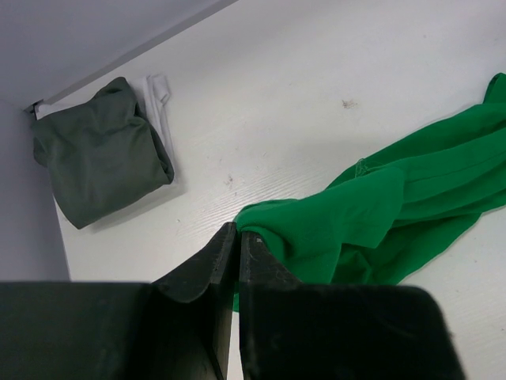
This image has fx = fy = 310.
Quick check: width of the folded dark olive-grey t-shirt located at x=99, y=158?

Roughly 15.9 centimetres.

What distance separates the white t-shirt located at x=160, y=91 from the camera?

Roughly 48.7 centimetres.

Report the depth value at the folded dark olive-grey t-shirt located at x=99, y=158.

Roughly 42.3 centimetres.

In three-dimensional space, how far apart are the white t-shirt located at x=160, y=91 and the folded dark olive-grey t-shirt located at x=99, y=158?

Roughly 14.7 centimetres.

